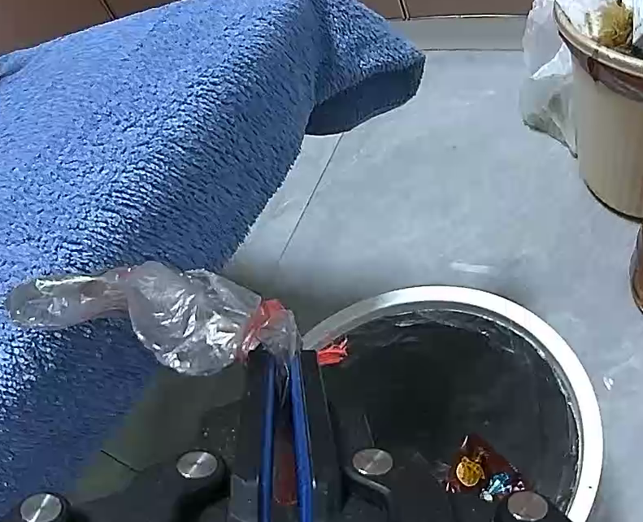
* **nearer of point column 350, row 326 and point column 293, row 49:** point column 293, row 49
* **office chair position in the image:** office chair not found
